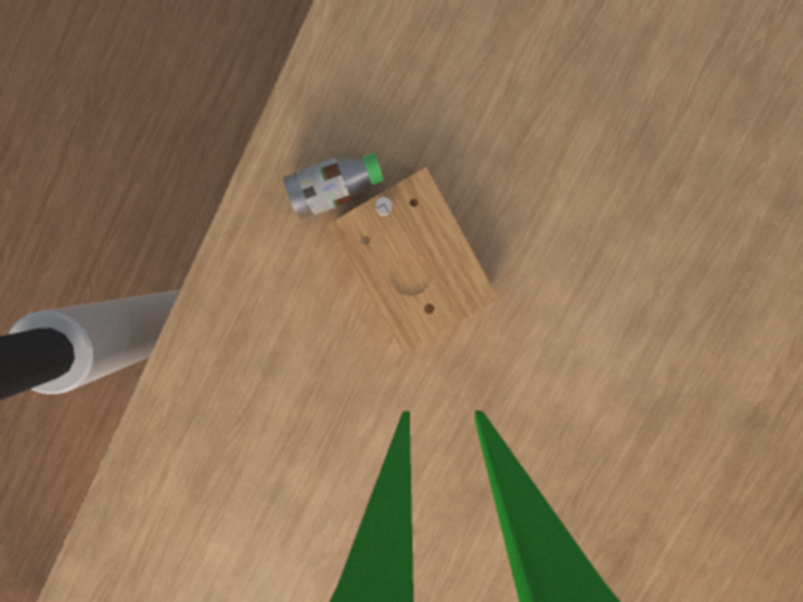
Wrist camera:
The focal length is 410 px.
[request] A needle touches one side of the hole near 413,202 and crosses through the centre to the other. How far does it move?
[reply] 9mm
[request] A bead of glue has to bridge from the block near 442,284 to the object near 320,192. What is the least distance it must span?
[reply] 9mm
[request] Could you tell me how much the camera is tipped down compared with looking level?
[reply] 84°
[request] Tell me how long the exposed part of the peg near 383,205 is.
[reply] 18mm
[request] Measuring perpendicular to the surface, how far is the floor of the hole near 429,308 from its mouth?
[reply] 7mm
